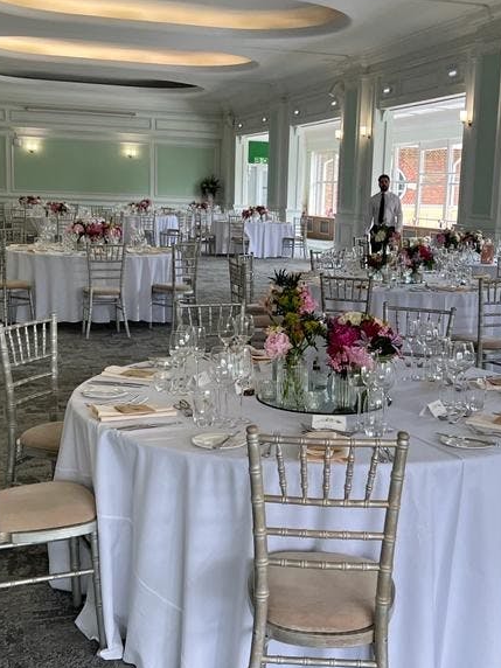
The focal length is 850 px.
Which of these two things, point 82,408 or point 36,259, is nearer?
point 82,408

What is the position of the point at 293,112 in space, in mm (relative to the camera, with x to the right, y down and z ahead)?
(950, -4825, 18483)

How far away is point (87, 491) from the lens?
9.80 ft

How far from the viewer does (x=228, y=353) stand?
10.6 feet

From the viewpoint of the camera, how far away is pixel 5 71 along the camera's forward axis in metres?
20.2

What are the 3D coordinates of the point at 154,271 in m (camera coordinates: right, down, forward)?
(-1.04, -0.68, 9.35)

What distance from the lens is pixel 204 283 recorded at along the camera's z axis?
1356 cm

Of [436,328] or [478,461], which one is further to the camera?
[436,328]

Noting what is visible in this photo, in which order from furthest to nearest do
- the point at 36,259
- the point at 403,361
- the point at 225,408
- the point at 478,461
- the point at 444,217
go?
the point at 444,217
the point at 36,259
the point at 403,361
the point at 225,408
the point at 478,461

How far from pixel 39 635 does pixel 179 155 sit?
21219 millimetres

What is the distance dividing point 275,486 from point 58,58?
16139 millimetres

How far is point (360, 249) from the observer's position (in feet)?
32.2

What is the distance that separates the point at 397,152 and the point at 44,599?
21494 mm

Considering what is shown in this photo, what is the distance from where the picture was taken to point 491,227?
11768mm

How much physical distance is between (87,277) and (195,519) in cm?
668

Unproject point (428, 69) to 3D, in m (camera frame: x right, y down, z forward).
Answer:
(2.78, -4.13, 13.15)

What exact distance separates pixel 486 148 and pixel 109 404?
32.8 feet

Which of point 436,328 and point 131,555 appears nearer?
point 131,555

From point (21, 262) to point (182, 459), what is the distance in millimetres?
6903

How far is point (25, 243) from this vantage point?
35.4 feet

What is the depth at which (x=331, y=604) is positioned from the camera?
224 centimetres

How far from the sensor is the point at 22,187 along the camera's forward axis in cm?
2241

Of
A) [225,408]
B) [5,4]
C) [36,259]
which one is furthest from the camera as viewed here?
[5,4]
